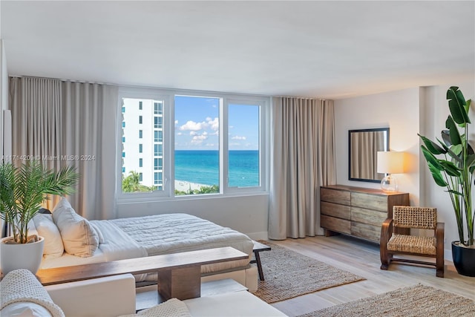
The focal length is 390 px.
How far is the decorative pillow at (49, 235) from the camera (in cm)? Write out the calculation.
Edge pixels: (42, 213), (55, 257)
Physical size: about 36.8 cm
Size in pixels = sqrt((55 - 42)^2 + (257 - 213)^2) = 46 px
Depth = focal length * physical size / size in pixels = 390 * 36.8 / 46 = 312.0 cm
